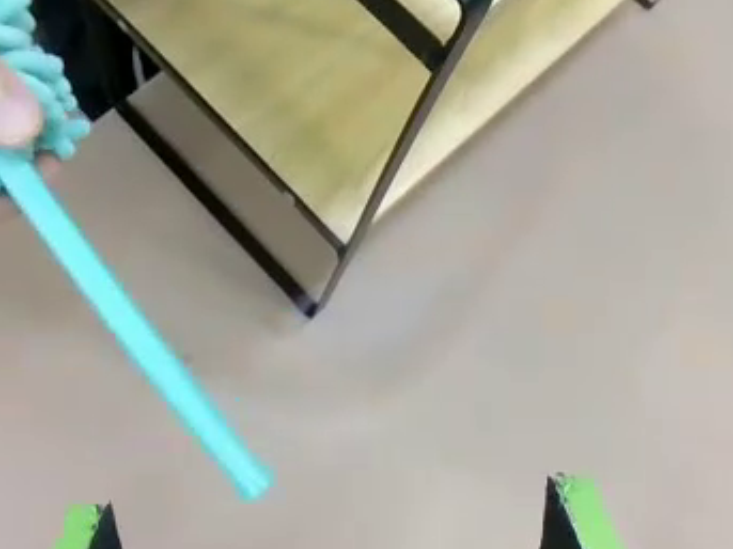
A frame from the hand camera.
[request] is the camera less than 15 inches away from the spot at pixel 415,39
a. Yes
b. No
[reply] a. Yes
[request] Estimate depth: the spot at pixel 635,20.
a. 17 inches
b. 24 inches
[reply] b. 24 inches
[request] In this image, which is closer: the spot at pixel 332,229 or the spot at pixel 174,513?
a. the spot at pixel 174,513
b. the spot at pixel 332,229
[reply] b. the spot at pixel 332,229
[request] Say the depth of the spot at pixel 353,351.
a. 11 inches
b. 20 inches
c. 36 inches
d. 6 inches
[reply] b. 20 inches
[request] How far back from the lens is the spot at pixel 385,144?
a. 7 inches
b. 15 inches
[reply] b. 15 inches
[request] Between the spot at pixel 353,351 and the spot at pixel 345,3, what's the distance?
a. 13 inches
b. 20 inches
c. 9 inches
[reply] c. 9 inches
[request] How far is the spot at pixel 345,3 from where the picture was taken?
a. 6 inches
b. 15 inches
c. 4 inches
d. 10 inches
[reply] b. 15 inches
